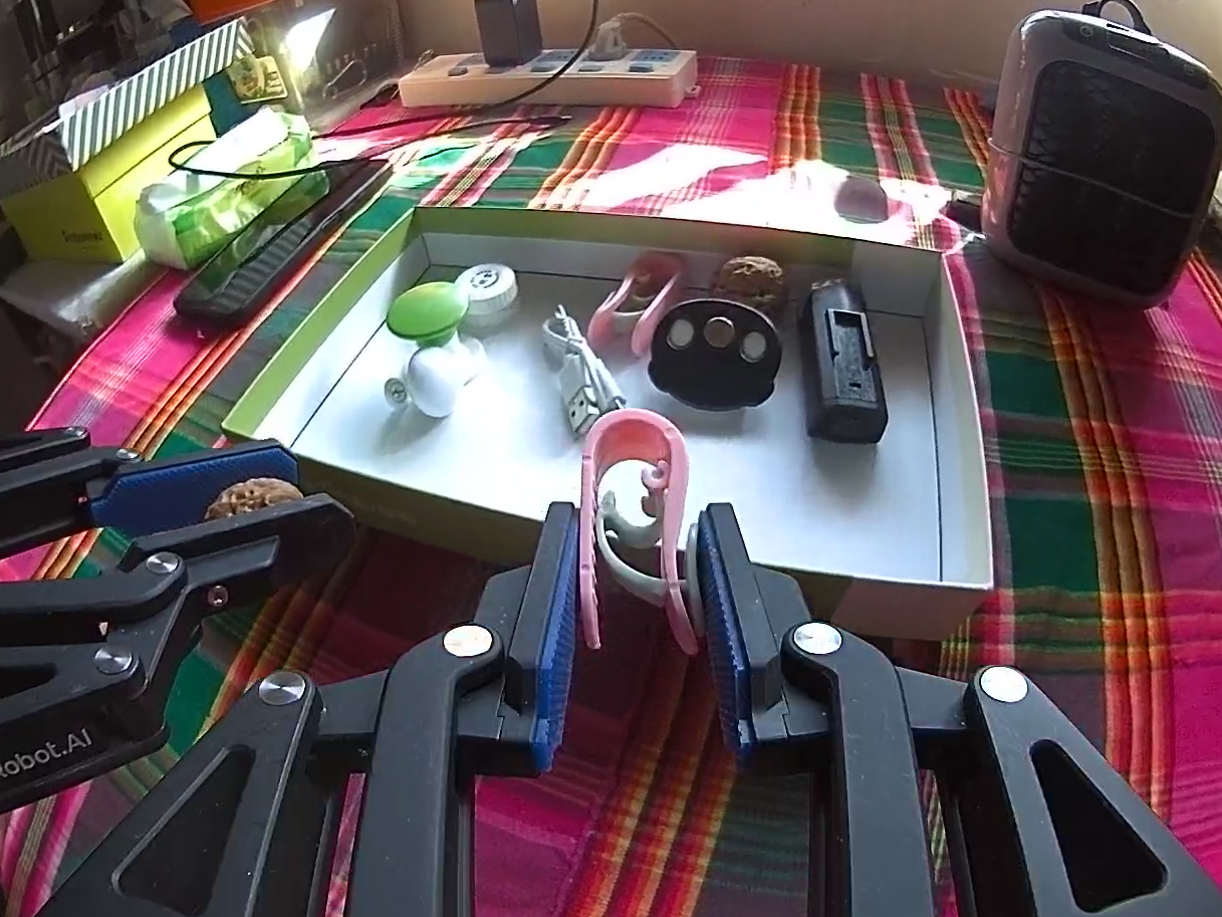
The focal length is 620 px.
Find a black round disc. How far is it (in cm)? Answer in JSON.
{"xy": [716, 352], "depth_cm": 21.7}
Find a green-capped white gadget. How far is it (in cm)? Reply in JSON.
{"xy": [430, 347], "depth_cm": 21.9}
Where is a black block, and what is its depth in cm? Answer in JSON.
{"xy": [841, 362], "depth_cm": 20.3}
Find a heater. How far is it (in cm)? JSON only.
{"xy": [1106, 156], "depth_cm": 20.1}
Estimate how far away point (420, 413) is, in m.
0.228
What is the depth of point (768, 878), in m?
0.112
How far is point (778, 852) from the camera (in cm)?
11.7
